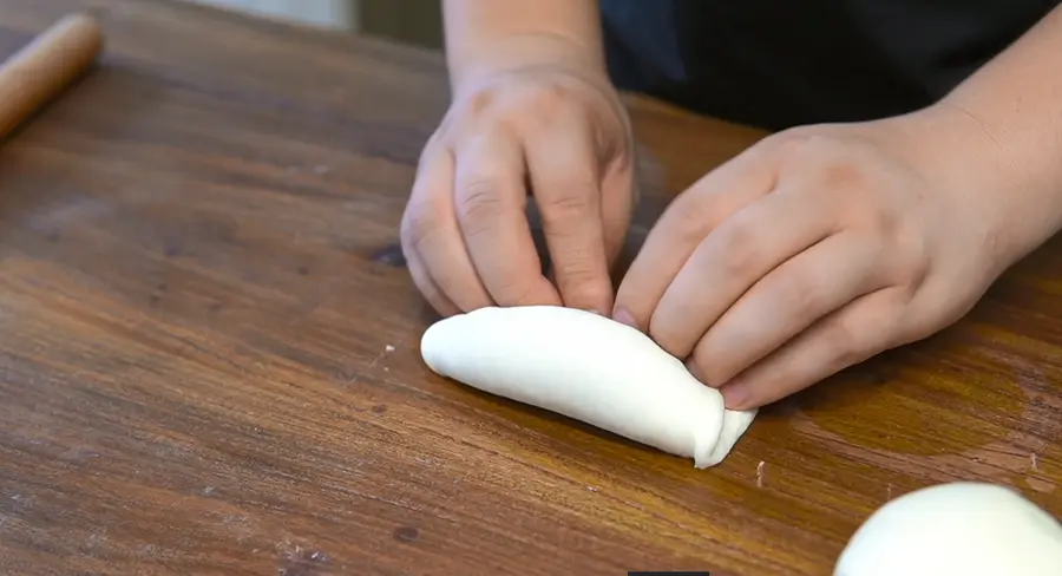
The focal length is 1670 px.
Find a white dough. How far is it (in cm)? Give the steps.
Pixel: (588, 377)
Edge pixels: (434, 325), (746, 429)
Apparent span = √((746 - 434)² + (429 - 325)²) = 329 px
Real span ≈ 13.5 cm
Distance = focal length × real span / apparent span = 1670 × 13.5 / 329 = 68.5 cm
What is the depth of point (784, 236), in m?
0.66
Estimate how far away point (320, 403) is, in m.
0.71
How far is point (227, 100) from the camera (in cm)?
93.4
